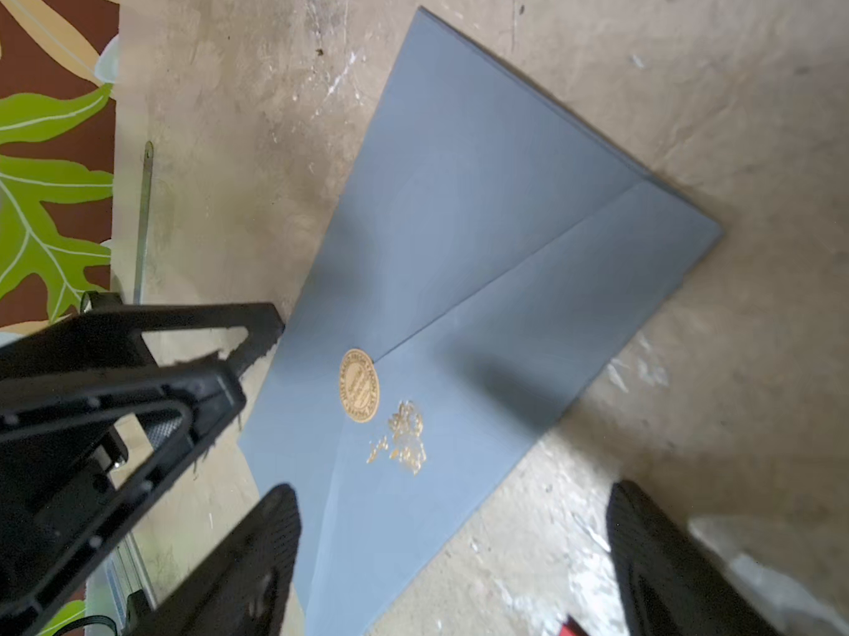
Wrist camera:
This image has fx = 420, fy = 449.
Query: To end up at the printed gold emblem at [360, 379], should the grey envelope be nudged left or right?
Result: left
Query: Down or up in the picture: which way must the grey envelope go to end up at the printed gold emblem?
Result: down
